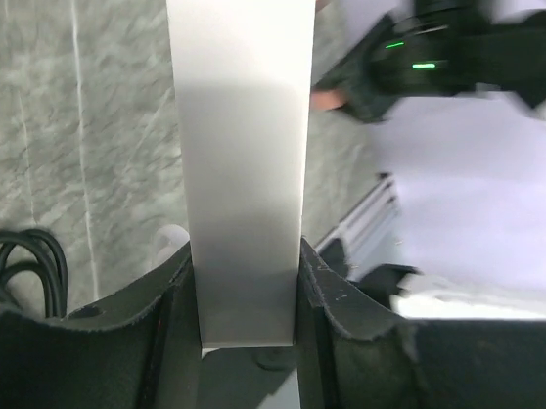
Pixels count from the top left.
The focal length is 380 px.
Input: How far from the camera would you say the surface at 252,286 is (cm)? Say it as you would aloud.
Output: Eleven centimetres.
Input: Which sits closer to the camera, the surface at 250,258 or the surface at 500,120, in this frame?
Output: The surface at 250,258.
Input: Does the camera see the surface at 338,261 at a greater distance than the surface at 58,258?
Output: Yes.
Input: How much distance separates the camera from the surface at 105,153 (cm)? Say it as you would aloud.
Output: Thirty-two centimetres.
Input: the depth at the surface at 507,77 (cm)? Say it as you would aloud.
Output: Twenty-seven centimetres.
